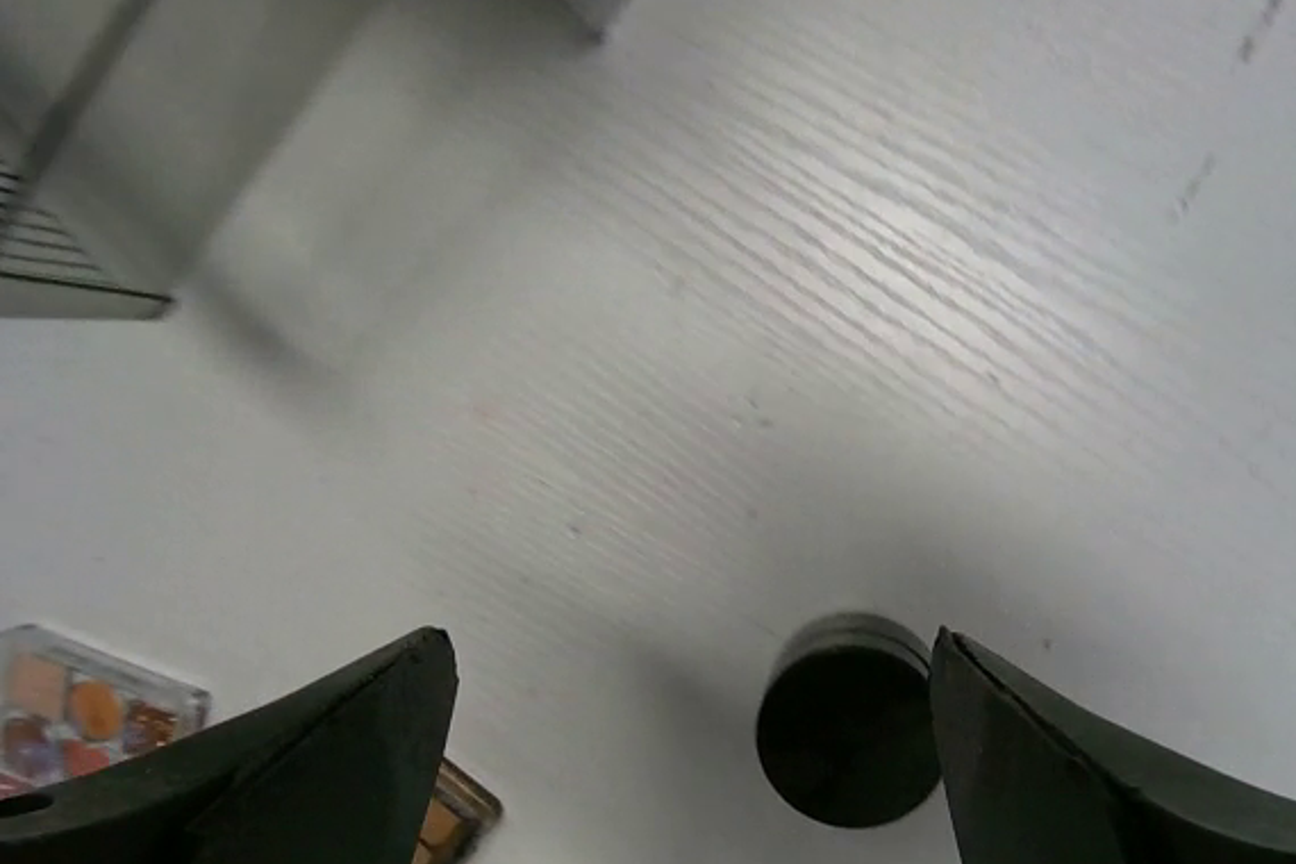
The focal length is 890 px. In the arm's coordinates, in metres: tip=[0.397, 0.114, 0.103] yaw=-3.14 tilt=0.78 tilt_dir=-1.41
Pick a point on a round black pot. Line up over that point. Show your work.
Round black pot: at (849, 726)
Spot straight below the gripper: (755, 575)
Offset right in the picture: about 0.026 m
Offset up in the picture: about -0.030 m
Picture right, in the arm's axes = (cos(yaw), sin(yaw)) = (cos(-3.14), sin(-3.14)) = (-1.000, -0.002)
Picture up, in the arm's axes = (-sin(yaw), cos(yaw)) = (0.002, -1.000)
Move = offset right * picture right + offset up * picture up = 0.026 * (-1.000, -0.002) + (-0.030) * (0.002, -1.000) = (-0.026, 0.030) m
Goal = tip + move = (0.397, 0.114) + (-0.026, 0.030) = (0.371, 0.144) m
Length of the move = sqrt((-0.026)^2 + 0.030^2) = 0.040 m
Already lined up (within 0.02 m)? 0.040 >= 0.02, so no
